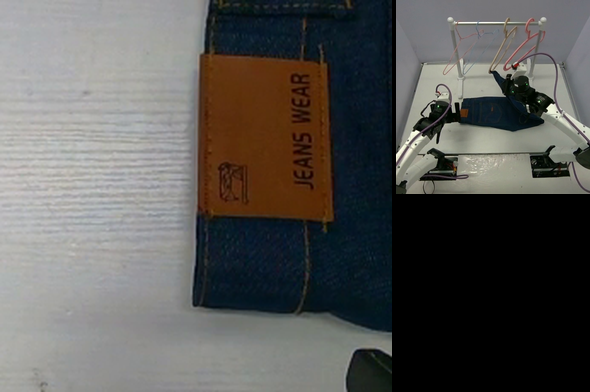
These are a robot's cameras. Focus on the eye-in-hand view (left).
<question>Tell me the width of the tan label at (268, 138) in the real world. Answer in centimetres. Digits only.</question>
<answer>5.4</answer>
